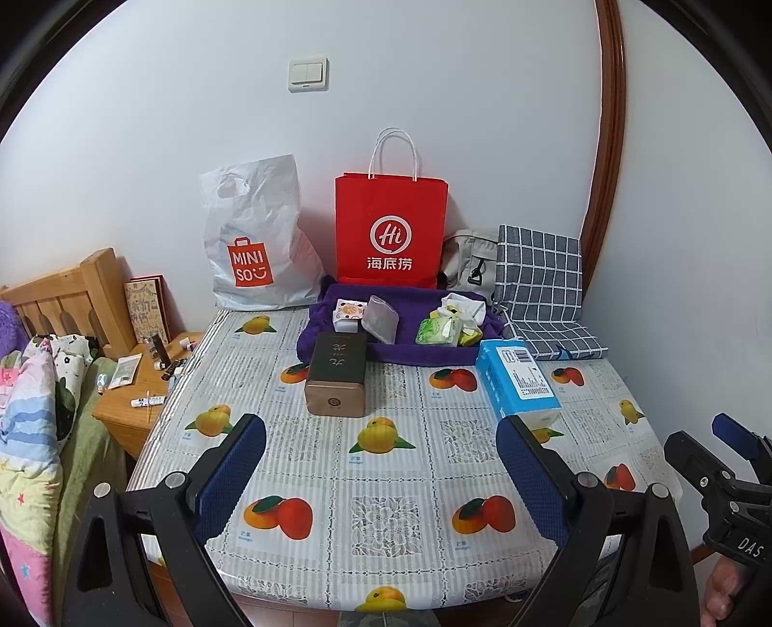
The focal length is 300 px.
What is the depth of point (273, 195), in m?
0.452
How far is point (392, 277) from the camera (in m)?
0.643
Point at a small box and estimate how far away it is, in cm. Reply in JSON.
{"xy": [349, 315], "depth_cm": 54.0}
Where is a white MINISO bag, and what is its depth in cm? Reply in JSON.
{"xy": [251, 251], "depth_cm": 49.5}
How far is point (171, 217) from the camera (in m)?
0.608
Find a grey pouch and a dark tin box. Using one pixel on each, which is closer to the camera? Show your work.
Grey pouch: pixel (380, 320), depth ≈ 52.1 cm
Dark tin box: pixel (337, 374), depth ≈ 39.3 cm
Depths: 39.3 < 52.1
Answer: dark tin box
